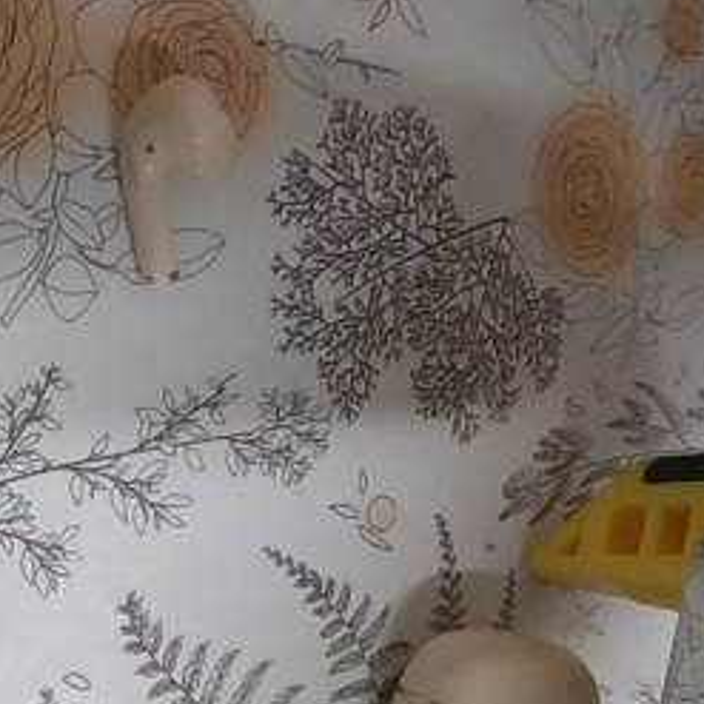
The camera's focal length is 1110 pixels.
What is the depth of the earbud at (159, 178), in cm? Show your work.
True size ≈ 2.6 cm
Endpoints: (132, 233), (207, 86)
Size in the image = √((207 − 132)² + (233 − 86)²) = 165 px
Distance from the camera = focal length × true size / size in the image = 1110 × 2.6 / 165 = 17.5 cm
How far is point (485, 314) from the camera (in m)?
0.23
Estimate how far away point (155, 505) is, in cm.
18.4
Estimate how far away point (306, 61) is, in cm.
19.6
